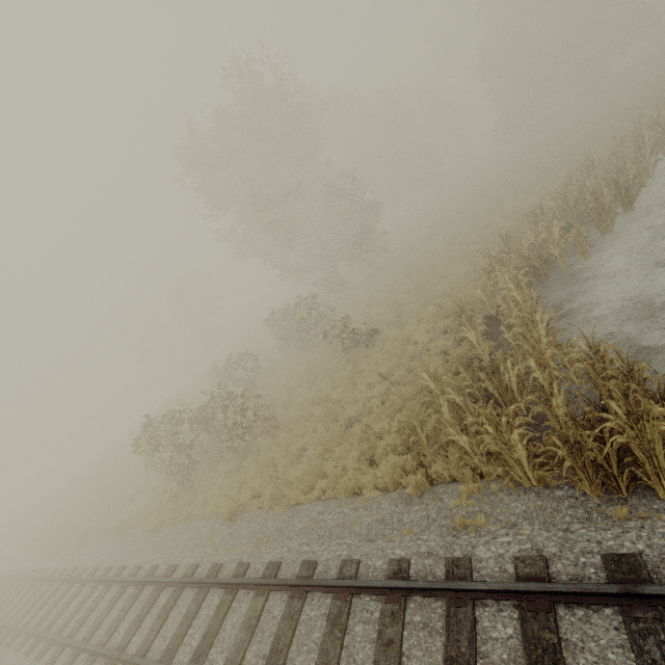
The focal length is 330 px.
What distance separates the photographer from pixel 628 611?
3.67 meters

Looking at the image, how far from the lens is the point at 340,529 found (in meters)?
7.23

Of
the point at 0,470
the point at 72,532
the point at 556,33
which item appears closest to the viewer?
the point at 72,532

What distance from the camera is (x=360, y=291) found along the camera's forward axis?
23656mm

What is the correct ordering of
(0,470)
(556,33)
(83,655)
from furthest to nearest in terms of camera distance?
(0,470) → (556,33) → (83,655)

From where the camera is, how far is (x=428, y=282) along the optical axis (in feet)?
54.0

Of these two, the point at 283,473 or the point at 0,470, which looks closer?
the point at 283,473

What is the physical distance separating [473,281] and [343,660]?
43.3 feet

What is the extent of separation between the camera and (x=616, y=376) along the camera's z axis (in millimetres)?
5699

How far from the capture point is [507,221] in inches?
690

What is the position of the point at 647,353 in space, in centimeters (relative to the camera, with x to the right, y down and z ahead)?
(678, 46, 715)

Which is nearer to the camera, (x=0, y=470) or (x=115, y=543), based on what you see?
(x=115, y=543)

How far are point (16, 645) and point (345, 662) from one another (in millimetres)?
13228

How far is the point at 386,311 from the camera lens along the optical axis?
17391mm

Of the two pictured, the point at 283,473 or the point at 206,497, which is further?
the point at 206,497

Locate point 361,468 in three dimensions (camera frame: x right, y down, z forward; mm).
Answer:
(745, 3533, 8664)

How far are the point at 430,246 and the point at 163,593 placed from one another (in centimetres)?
2302

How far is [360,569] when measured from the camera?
6008mm

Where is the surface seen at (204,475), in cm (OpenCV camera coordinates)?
(-555, 618, 1438)
